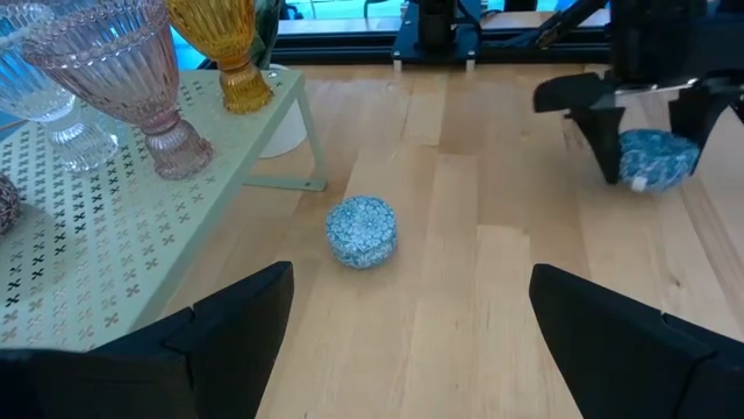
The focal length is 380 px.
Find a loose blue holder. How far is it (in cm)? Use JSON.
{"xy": [362, 231], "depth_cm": 31.9}
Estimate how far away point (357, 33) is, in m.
0.611
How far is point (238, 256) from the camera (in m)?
0.366
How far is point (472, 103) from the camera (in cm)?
49.0
